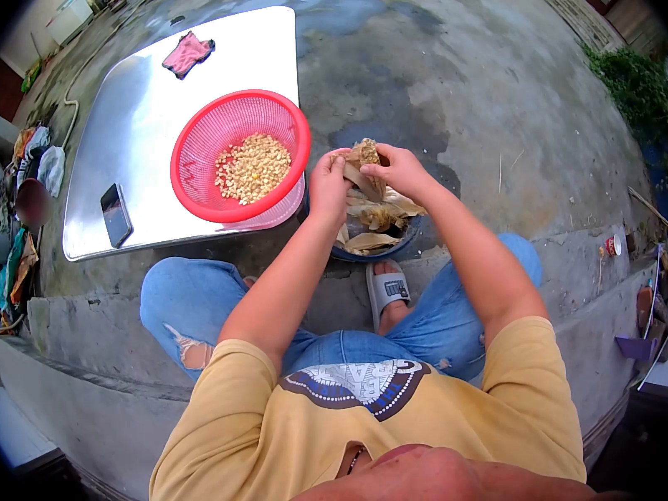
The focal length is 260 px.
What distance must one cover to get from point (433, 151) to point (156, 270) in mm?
1127

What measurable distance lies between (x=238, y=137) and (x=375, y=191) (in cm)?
30.5

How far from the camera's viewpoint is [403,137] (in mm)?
1033

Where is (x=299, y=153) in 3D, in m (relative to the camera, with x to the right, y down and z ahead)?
(-0.054, -0.153, 0.384)

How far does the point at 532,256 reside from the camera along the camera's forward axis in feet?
1.105

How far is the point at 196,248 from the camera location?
38.63 inches

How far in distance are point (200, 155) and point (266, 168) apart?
14.6 cm

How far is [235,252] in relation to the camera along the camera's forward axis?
0.991m

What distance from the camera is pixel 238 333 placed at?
1.037 ft

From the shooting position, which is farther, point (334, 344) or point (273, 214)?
point (273, 214)

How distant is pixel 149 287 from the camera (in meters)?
0.298

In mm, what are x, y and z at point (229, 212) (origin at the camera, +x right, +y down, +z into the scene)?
(-160, -57, 370)

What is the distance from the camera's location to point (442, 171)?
103.0cm

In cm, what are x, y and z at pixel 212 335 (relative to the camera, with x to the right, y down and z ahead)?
(-17.9, 12.6, 33.3)

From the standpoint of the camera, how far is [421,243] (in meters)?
0.990

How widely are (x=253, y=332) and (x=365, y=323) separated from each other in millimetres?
485

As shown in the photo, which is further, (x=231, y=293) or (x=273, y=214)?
(x=273, y=214)

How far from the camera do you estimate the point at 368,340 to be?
0.420m

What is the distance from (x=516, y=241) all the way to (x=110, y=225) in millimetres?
842

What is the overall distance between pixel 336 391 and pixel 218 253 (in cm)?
85.9
